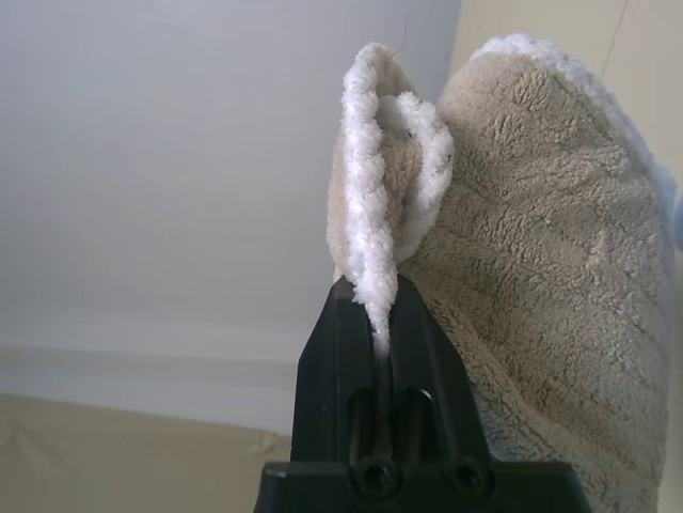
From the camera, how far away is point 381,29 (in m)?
0.617

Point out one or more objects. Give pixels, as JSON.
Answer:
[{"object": "edging", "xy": [374, 245]}, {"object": "beige bulk", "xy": [544, 257]}]

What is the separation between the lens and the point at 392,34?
61.9cm
